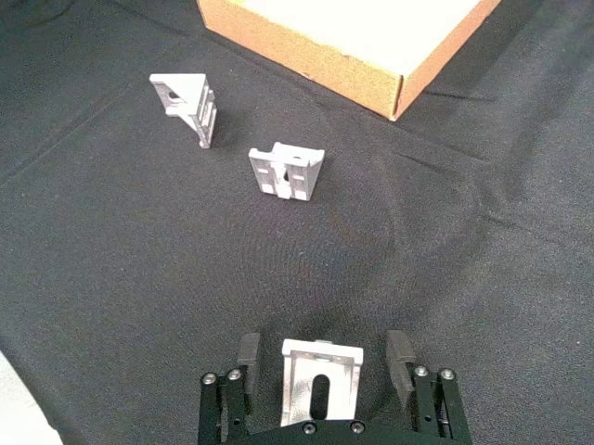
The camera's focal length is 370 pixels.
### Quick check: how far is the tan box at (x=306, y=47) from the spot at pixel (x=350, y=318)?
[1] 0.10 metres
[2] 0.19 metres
2

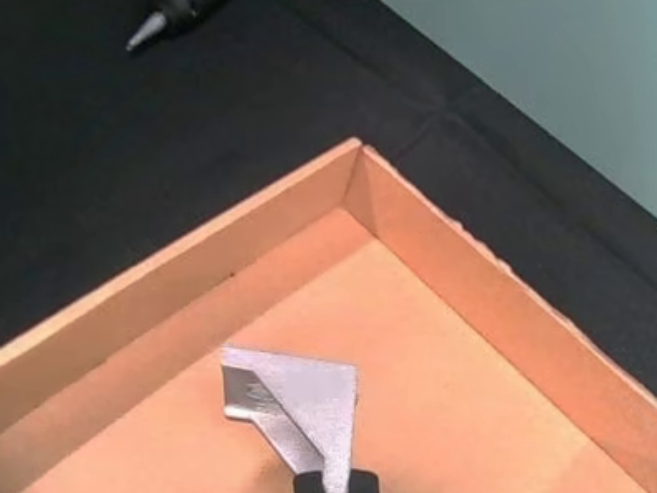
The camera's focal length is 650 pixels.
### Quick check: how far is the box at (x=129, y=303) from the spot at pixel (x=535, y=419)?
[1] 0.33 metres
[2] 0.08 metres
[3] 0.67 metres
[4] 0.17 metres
4

